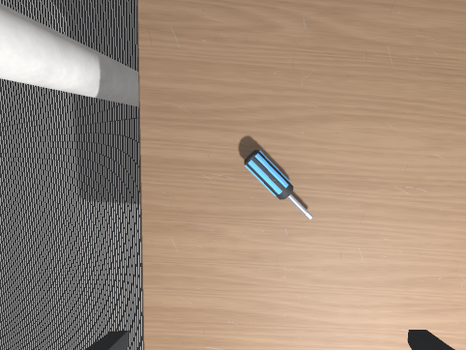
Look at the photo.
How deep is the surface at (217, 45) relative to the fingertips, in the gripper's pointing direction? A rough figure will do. Approx. 11 inches
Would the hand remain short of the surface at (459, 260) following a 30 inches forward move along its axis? Nope
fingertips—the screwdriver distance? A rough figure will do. Approx. 11 inches
